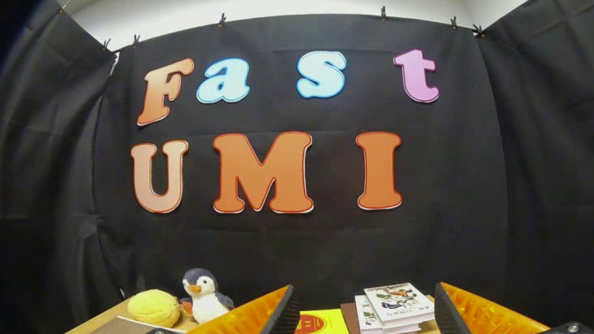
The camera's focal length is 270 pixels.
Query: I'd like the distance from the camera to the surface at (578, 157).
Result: 51 centimeters
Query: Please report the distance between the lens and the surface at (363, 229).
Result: 90 centimeters
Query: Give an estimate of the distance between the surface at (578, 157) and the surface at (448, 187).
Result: 54 centimeters
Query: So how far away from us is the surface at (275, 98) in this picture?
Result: 103 centimeters
